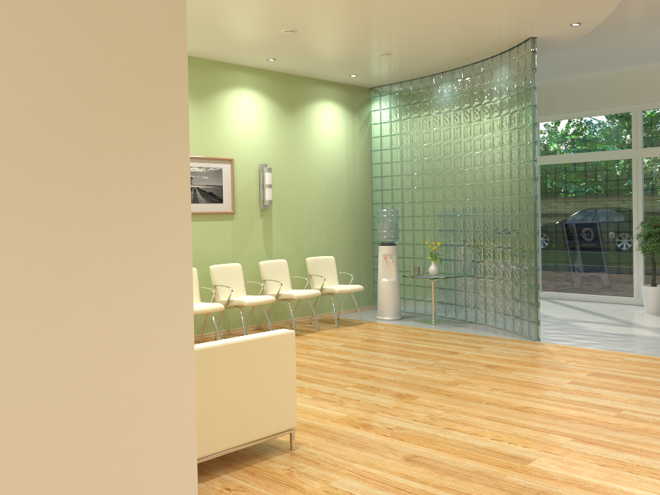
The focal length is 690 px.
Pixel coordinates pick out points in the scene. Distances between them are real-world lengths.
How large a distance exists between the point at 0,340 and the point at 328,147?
7485 mm

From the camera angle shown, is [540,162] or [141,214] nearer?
[141,214]

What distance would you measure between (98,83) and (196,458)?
1.75m

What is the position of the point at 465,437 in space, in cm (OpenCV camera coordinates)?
(87, 122, 449)

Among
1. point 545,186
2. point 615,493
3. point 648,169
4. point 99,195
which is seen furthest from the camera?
point 545,186

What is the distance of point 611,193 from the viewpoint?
34.8ft

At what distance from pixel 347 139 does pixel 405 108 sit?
0.95 meters

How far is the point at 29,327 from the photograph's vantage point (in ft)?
8.68

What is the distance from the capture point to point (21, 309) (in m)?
2.62

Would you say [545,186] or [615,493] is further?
[545,186]

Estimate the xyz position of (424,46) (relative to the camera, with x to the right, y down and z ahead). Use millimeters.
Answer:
(1080, -2299, 7841)

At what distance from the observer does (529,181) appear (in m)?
7.71

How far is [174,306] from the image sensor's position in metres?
3.12

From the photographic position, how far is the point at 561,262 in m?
11.2

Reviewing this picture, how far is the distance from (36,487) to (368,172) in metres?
8.16

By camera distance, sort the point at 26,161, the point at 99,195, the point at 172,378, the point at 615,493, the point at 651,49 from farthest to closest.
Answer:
the point at 651,49 > the point at 615,493 > the point at 172,378 > the point at 99,195 > the point at 26,161

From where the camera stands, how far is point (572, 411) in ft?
16.5

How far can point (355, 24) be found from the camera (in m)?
6.84

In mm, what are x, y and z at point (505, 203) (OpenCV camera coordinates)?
(2112, -529, 8297)

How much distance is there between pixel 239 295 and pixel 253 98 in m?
2.52

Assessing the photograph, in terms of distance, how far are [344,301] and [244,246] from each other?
205cm

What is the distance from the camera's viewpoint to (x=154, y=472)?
3.07m

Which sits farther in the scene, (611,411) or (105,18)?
(611,411)
